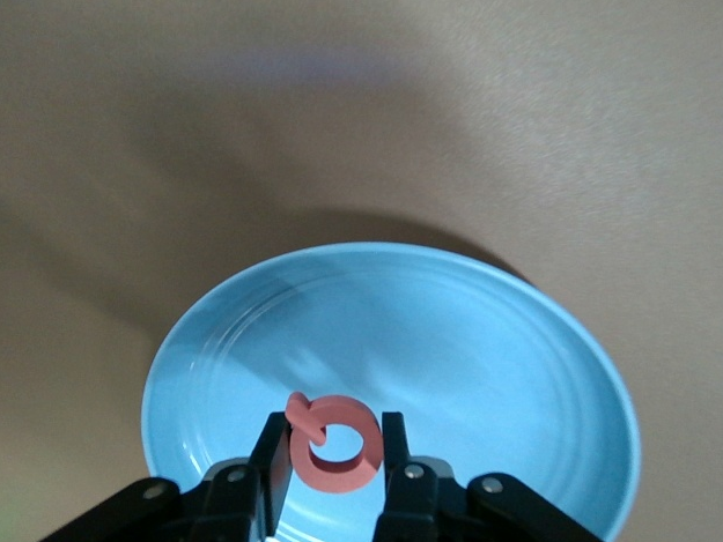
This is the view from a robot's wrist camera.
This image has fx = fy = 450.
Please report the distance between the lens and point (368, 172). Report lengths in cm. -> 15.9
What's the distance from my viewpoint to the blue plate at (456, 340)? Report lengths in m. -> 0.173
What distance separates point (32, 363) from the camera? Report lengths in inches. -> 8.2
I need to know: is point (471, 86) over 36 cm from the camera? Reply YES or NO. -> NO
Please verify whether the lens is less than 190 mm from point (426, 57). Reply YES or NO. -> YES
